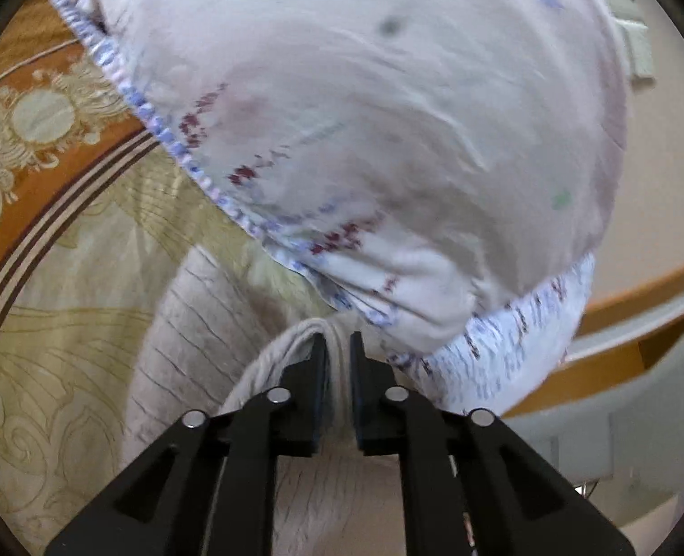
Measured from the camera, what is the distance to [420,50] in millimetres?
76

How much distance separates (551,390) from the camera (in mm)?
1335

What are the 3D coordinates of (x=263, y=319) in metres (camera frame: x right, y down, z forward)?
(-0.049, 0.026, 0.166)

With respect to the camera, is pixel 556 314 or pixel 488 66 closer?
pixel 488 66

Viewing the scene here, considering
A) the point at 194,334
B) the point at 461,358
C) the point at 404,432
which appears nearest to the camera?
the point at 404,432

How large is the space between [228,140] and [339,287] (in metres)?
0.141

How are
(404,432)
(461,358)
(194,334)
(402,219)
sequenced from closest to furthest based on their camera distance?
(404,432)
(194,334)
(402,219)
(461,358)

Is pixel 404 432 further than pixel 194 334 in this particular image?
No

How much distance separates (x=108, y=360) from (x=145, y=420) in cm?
2.9

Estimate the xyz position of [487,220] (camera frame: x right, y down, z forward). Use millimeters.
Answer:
(91, -36, 155)

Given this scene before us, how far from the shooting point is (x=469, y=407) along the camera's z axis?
38.6 cm

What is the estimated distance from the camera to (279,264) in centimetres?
19.4

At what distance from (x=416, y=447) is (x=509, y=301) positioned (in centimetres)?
32.5

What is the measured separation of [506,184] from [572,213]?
0.359ft

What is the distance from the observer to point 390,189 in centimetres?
13.4

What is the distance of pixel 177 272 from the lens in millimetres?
125

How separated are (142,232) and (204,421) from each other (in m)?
0.099

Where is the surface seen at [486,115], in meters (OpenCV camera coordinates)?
(0.065, -0.073, 0.097)

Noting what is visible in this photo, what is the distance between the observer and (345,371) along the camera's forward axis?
11.0 centimetres

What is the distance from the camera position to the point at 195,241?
14.0 cm

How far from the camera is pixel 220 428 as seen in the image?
67mm

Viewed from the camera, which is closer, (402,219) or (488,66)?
(488,66)

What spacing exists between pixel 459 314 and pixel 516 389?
0.945ft
